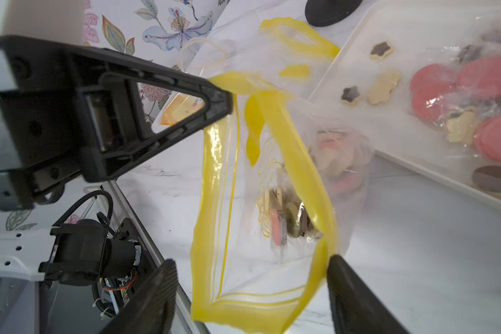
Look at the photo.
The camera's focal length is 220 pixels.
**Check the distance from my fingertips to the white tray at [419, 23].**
The gap is 397 mm.

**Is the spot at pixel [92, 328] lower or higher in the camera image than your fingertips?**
The spot at pixel [92, 328] is lower in the camera image.

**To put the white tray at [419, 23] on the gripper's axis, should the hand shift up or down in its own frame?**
It's up in the gripper's frame.

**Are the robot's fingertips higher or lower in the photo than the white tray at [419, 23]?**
In the photo, the robot's fingertips appear lower than the white tray at [419, 23].

